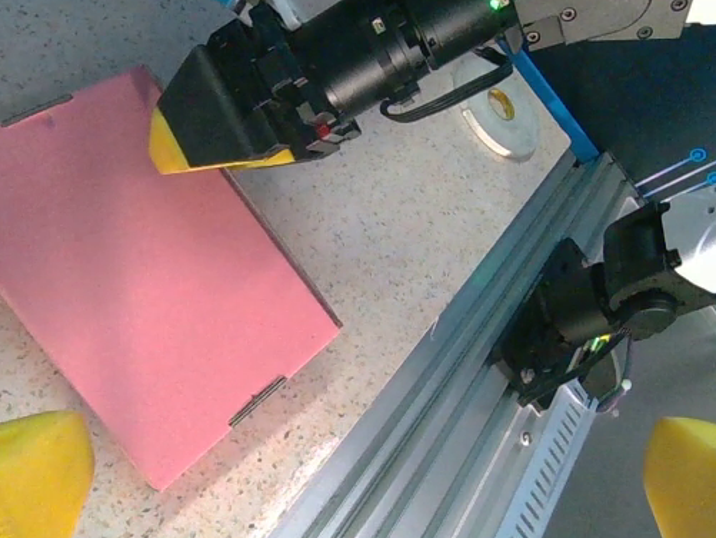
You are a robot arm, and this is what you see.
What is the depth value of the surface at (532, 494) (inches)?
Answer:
Close to 17.5 inches.
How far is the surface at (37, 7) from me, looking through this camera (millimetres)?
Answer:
Estimated at 349 millimetres.
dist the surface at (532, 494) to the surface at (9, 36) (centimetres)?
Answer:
They're about 48.9 centimetres apart.
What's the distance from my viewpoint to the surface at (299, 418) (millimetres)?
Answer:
The depth is 357 millimetres.
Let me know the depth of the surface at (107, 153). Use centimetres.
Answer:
31.0 centimetres, roughly.
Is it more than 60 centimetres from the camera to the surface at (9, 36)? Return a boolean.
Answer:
False
